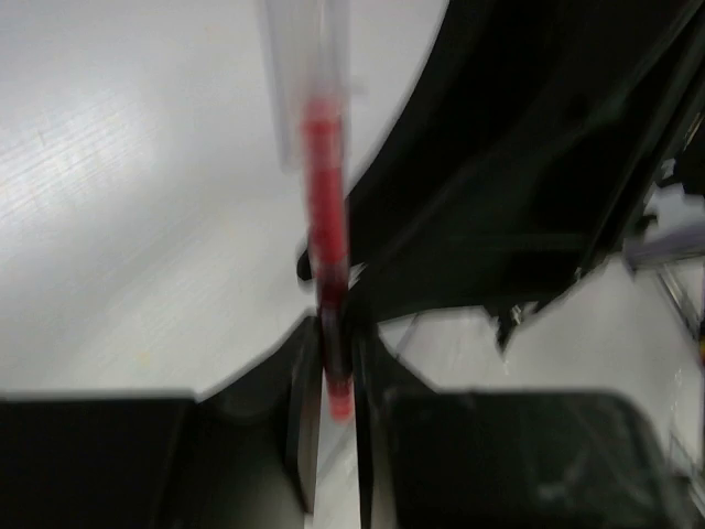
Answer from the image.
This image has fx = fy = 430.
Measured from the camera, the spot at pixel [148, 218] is 10.5 in away.
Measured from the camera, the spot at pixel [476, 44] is 5.1 in away.
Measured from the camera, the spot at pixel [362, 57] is 16.9 in away.
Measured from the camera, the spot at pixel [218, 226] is 11.6 in away.
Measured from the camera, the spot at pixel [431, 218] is 4.7 in away.
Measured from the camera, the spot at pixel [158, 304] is 10.2 in away.
